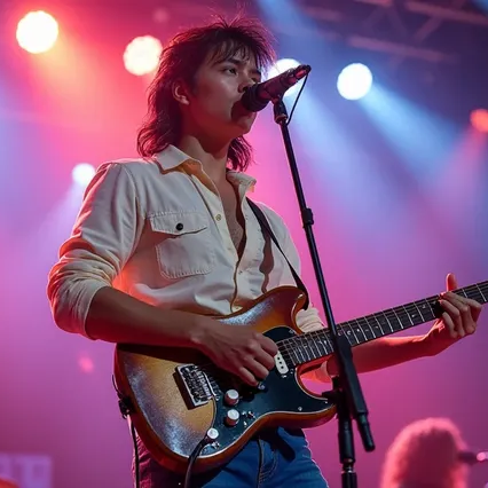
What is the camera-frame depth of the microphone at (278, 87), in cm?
280.9
